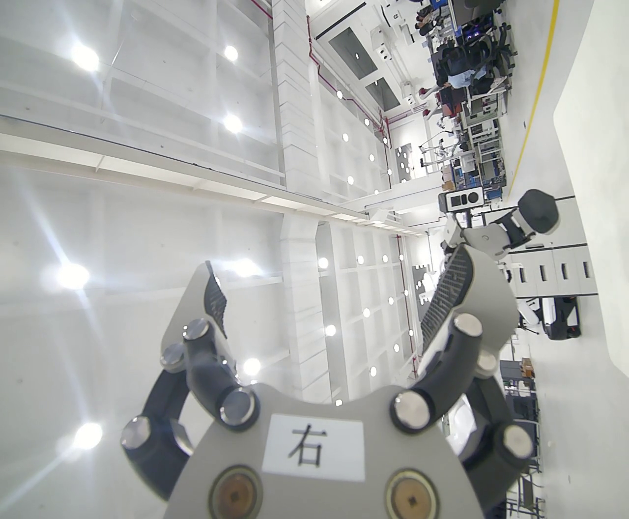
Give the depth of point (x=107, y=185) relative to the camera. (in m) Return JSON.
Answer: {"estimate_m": 2.60}
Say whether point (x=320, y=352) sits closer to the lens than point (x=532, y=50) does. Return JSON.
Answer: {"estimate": false}
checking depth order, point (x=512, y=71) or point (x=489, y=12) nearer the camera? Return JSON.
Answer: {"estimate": "point (x=489, y=12)"}
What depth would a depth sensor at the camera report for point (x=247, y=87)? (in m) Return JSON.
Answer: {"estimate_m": 3.68}
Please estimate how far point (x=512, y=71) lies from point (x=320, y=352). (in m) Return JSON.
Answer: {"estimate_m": 5.25}
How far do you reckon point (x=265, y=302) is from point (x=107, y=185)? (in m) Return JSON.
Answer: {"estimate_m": 2.43}
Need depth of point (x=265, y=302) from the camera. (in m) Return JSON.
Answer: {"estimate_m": 3.31}
